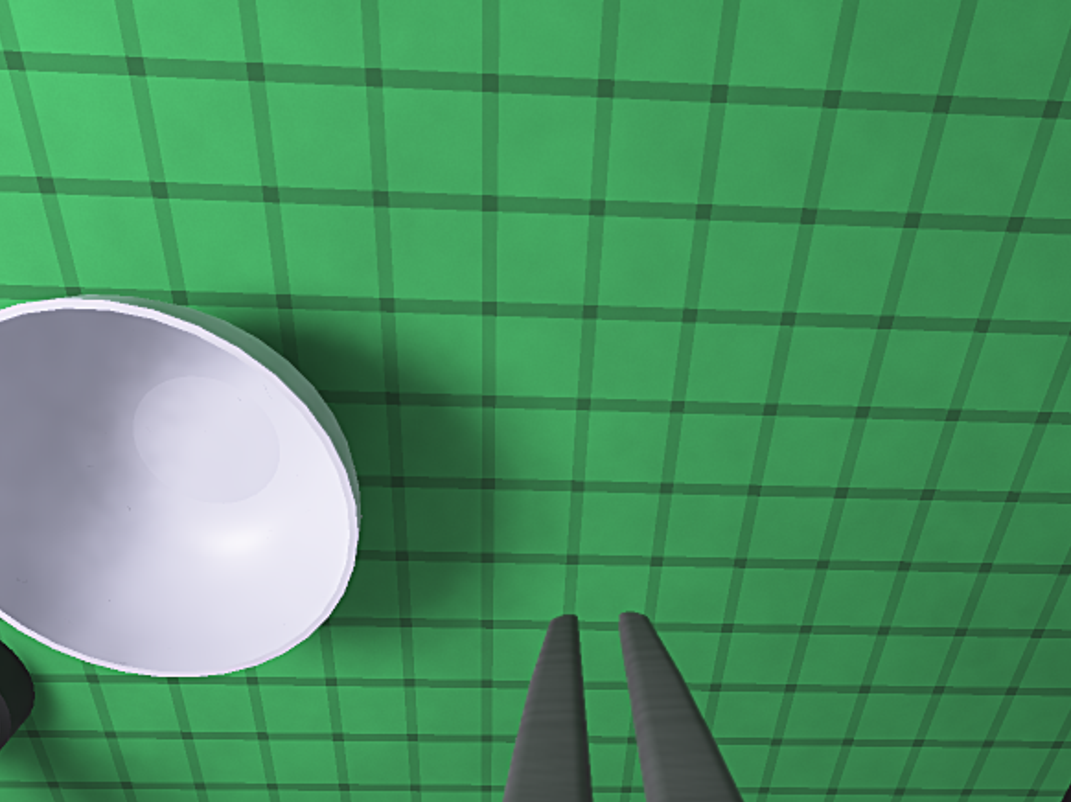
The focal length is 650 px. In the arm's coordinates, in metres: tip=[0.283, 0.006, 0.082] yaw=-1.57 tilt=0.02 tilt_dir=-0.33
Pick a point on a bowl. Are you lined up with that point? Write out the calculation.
Bowl: at (148, 486)
Spot straight below the gripper: (568, 401)
Gap right in the picture ≈ -0.185 m
Gap up in the picture ≈ -0.031 m
Picture right, in the arm's axes = (cos(yaw), sin(yaw)) = (cos(-1.57), sin(-1.57)) = (0.001, -1.000)
Picture up, in the arm's axes = (-sin(yaw), cos(yaw)) = (1.000, 0.001)
Move = gap right × picture right + gap up × picture up = -0.185 × (0.001, -1.000) + (-0.031) × (1.000, 0.001) = (-0.031, 0.185) m
Goal = tip + move = (0.283, 0.006) + (-0.031, 0.185) = (0.252, 0.191) m
Length of the move = √((-0.031)² + 0.185²) = 0.188 m
Lined up (within 0.02 m)? 0.188 ≥ 0.02, so no
